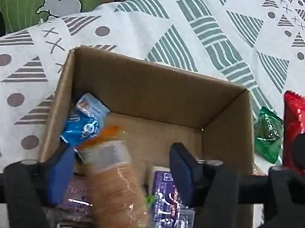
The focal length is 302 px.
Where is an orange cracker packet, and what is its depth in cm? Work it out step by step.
Location: (116, 181)
Edges: (86, 189), (138, 174)
Span in the image = √((138 - 86)² + (189 - 174)²) = 54 px
True span ≈ 4.3 cm
Depth = focal length × true span / span in the image = 302 × 4.3 / 54 = 24.0 cm
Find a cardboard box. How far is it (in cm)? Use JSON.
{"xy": [154, 83], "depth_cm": 25.6}
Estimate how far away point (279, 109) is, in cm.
38.7
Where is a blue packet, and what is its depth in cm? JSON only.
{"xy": [83, 123], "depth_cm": 26.3}
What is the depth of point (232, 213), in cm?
6.9
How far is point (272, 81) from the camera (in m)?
0.41
